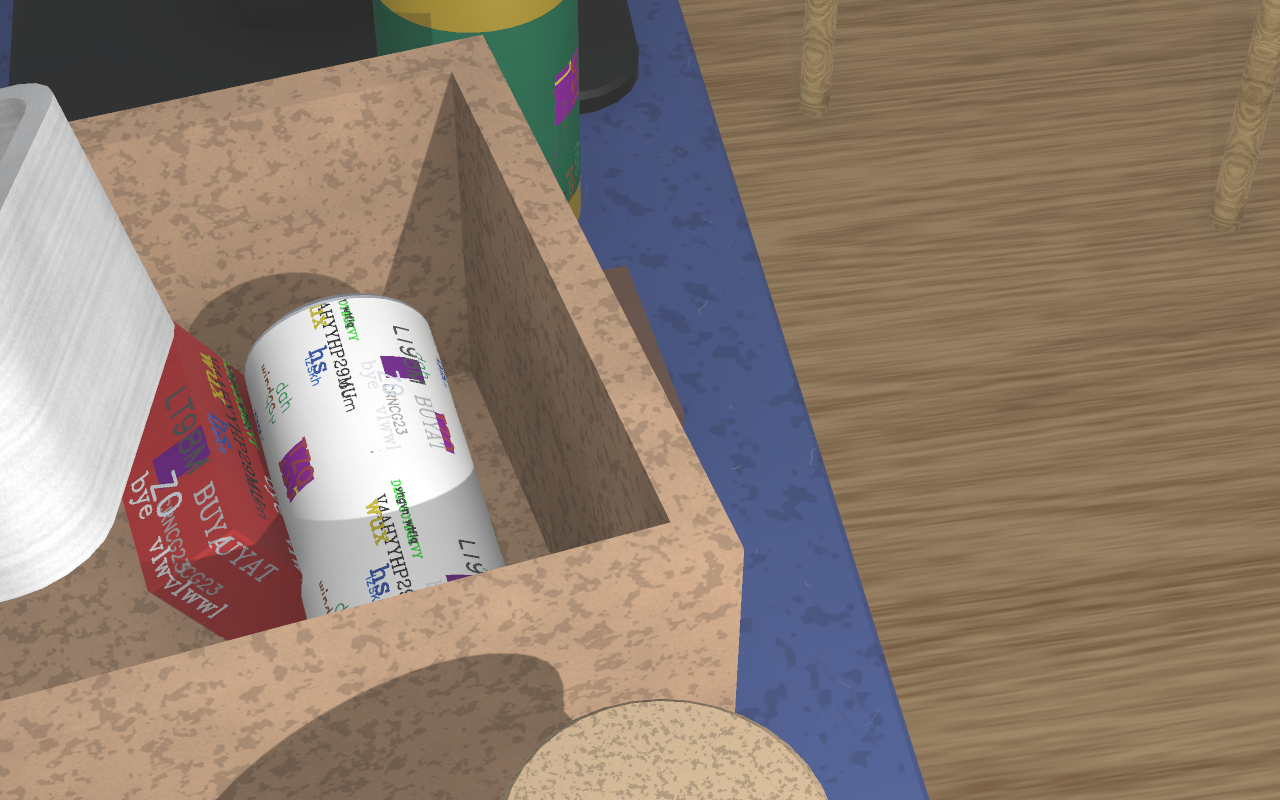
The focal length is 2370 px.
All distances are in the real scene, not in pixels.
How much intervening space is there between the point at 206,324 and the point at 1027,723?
1.097 m

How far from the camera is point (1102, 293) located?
198.3 centimetres

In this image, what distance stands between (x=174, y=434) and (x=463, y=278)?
122 mm

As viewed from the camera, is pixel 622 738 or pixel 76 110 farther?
pixel 76 110

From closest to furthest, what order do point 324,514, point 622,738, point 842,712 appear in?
point 622,738
point 324,514
point 842,712

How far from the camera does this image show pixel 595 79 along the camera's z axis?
824 mm

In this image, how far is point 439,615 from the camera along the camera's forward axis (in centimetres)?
51.7

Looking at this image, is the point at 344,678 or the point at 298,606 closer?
the point at 344,678

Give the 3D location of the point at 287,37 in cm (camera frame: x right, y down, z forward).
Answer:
(-12.5, -12.9, 84.0)

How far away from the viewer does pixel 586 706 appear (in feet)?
1.811

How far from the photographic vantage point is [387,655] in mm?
514

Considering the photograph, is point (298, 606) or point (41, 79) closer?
point (298, 606)

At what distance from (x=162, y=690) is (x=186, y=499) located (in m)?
0.107

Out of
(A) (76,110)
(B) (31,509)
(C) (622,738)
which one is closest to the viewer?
(C) (622,738)

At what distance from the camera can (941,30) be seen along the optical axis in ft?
7.328

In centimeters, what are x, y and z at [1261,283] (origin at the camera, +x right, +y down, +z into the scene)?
(52.3, -9.8, 199.2)

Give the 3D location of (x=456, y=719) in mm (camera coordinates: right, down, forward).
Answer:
(-42, 73, 538)

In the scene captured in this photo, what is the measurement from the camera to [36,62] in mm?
829

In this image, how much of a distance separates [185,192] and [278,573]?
0.115 meters

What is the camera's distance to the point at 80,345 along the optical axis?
52.9cm

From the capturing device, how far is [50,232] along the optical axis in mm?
529

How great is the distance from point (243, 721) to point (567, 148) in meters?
0.292

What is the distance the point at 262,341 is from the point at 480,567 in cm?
9.4
